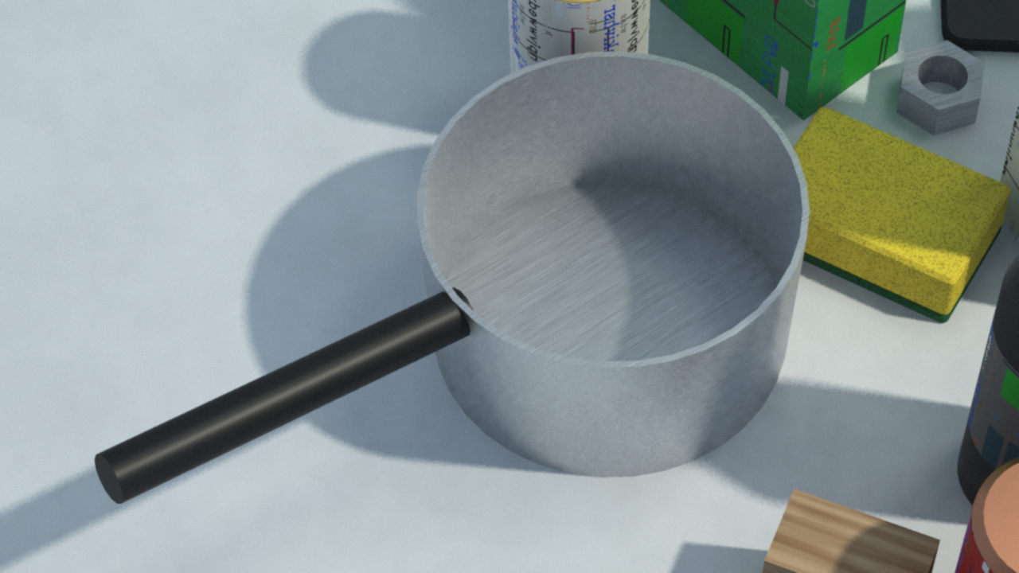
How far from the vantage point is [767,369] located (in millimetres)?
1093

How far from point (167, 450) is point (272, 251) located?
0.218 metres

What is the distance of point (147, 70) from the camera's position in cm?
124.2

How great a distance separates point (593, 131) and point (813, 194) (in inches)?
4.20

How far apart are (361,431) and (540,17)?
20.4 centimetres

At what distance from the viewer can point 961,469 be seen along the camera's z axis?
42.97 inches

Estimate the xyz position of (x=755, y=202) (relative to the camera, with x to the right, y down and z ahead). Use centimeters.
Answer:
(11.4, -3.9, 114.3)

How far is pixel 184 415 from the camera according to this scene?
989 mm

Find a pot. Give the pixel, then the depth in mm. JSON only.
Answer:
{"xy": [572, 263], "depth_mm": 1164}

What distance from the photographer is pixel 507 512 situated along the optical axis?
1.094 m

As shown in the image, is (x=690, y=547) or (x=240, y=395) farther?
(x=690, y=547)

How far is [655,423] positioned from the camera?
1067 millimetres

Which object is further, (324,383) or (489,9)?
(489,9)

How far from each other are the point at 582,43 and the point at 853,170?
142 mm

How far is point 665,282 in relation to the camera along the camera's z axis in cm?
115.7

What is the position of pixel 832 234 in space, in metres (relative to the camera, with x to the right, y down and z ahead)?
(0.148, -0.024, 1.138)

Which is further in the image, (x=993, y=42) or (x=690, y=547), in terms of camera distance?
(x=993, y=42)

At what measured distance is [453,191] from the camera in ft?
3.701
